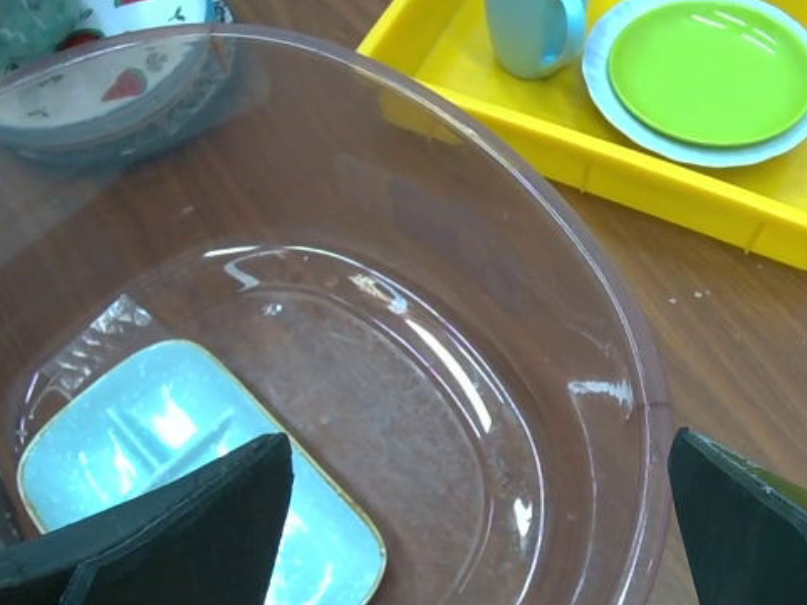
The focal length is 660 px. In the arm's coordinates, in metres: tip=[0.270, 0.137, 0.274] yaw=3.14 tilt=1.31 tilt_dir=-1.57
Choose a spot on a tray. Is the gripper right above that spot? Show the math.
Tray: pixel (760, 215)
Where the gripper would land: (487, 586)
Error right in the picture: about 0.174 m
Error up in the picture: about 0.217 m
Picture right, in the arm's axes = (cos(yaw), sin(yaw)) = (cos(3.14), sin(3.14)) = (-1.000, 0.002)
Picture up, in the arm's axes = (-sin(yaw), cos(yaw)) = (-0.002, -1.000)
Move = error right * picture right + error up * picture up = 0.174 * (-1.000, 0.002) + 0.217 * (-0.002, -1.000) = (-0.174, -0.217) m
New position = tip + move = (0.270, 0.137) + (-0.174, -0.217) = (0.096, -0.080) m
Length of the move = sqrt((-0.174)^2 + (-0.217)^2) = 0.278 m
Lined up (within 0.02 m)? 0.278 >= 0.02, so no
